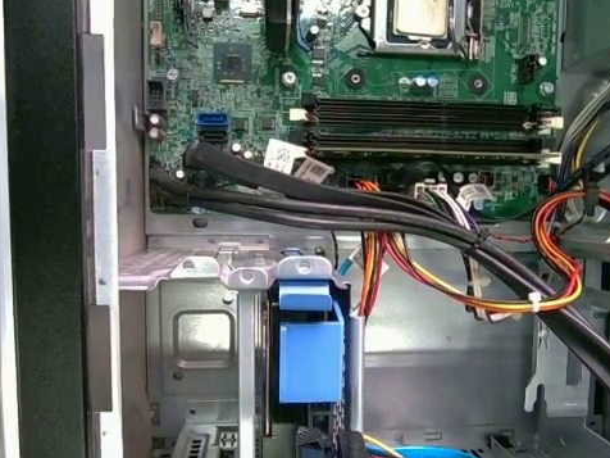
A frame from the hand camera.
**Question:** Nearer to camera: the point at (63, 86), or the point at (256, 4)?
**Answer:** Going with the point at (63, 86).

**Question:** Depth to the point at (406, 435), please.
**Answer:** Around 329 millimetres.

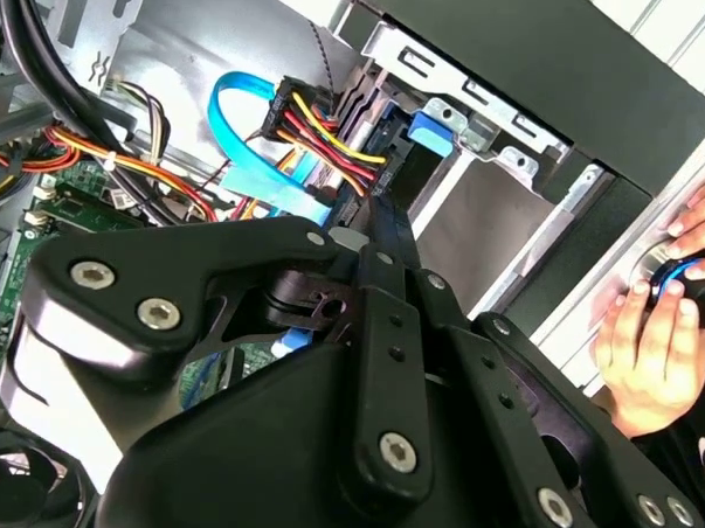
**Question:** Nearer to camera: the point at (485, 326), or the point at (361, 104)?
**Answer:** Going with the point at (485, 326).

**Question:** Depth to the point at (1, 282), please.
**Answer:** Around 342 millimetres.

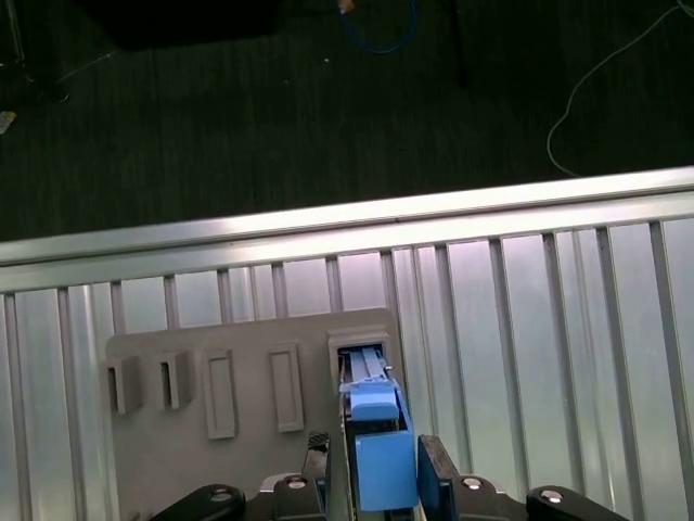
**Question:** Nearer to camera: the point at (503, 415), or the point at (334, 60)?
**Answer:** Going with the point at (503, 415).

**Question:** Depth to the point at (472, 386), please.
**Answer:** Around 308 millimetres.

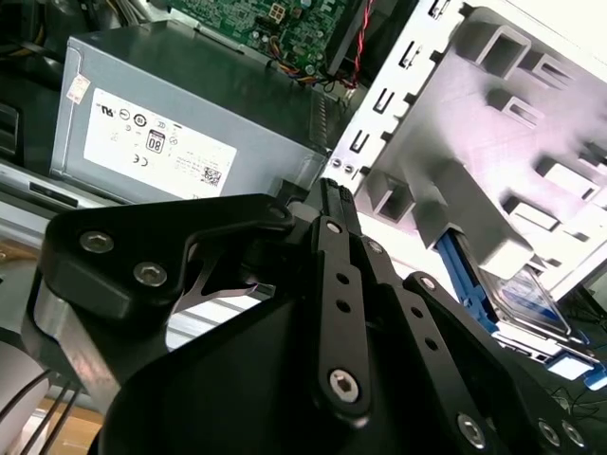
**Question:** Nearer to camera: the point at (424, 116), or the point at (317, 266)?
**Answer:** Going with the point at (317, 266).

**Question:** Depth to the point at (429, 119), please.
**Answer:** Around 344 millimetres.

